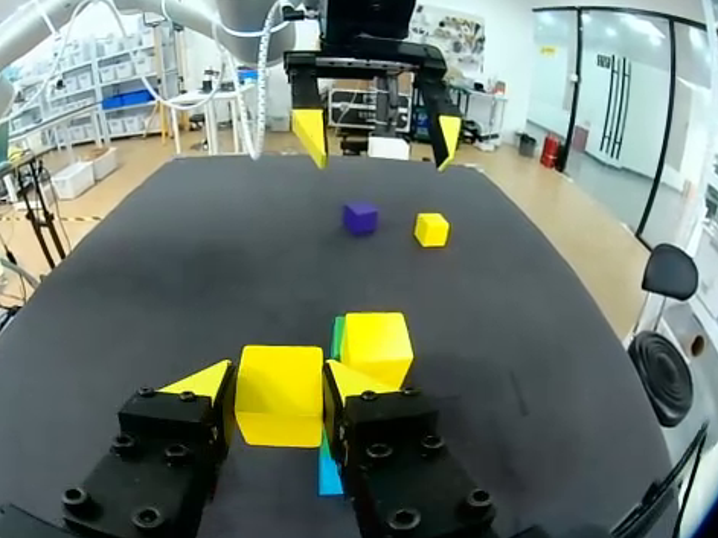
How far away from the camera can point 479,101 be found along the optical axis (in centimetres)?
376.0

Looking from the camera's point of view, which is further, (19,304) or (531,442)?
(19,304)

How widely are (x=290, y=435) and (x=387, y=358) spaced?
55 millimetres

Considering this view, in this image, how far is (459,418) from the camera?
0.21 m

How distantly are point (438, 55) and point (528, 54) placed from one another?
4.99m

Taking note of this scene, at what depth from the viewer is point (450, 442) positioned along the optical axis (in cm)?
19.3

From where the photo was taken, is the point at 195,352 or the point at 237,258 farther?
the point at 237,258

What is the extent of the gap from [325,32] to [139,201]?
1.298ft

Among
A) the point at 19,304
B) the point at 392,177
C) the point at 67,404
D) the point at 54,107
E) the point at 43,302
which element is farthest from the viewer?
the point at 54,107

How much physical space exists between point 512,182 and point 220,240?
3171 millimetres

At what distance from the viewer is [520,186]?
279.9 cm

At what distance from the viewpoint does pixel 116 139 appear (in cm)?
333.6

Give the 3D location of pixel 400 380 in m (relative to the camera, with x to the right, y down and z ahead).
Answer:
(0.021, 0.053, 0.148)

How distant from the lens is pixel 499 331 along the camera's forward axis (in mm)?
282

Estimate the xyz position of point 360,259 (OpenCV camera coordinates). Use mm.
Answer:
(2, -10, 352)

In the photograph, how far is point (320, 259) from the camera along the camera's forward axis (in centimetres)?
34.4

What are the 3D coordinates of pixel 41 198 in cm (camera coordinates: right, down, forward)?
(-133.0, -28.8, 85.0)

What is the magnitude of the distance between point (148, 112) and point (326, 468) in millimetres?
4633

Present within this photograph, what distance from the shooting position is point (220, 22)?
1.007 feet

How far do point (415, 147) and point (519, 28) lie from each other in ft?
8.70

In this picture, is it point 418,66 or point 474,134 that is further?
point 474,134

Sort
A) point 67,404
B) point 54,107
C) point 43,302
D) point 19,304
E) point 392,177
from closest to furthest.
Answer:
point 67,404 → point 43,302 → point 392,177 → point 19,304 → point 54,107

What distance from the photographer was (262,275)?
313mm
